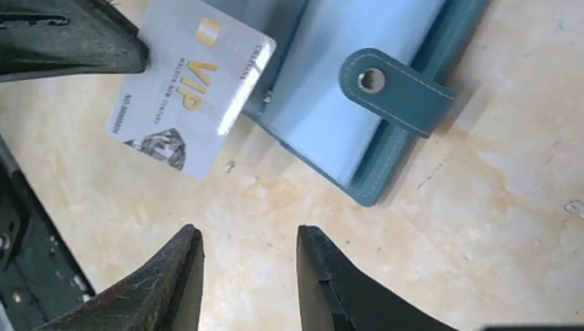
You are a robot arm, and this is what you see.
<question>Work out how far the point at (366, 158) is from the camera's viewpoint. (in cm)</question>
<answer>The camera sees the point at (366, 158) at a depth of 23.3 cm.</answer>
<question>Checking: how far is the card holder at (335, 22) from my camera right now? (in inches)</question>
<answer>In this image, the depth of the card holder at (335, 22) is roughly 9.3 in.</answer>
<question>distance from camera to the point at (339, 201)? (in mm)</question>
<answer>The camera is separated from the point at (339, 201) by 254 mm.</answer>
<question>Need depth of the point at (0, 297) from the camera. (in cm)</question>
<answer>From the viewpoint of this photo, the point at (0, 297) is 47.2 cm away.</answer>
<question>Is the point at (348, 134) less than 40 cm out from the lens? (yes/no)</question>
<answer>yes</answer>
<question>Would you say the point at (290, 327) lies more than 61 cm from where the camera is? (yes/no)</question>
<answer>no</answer>
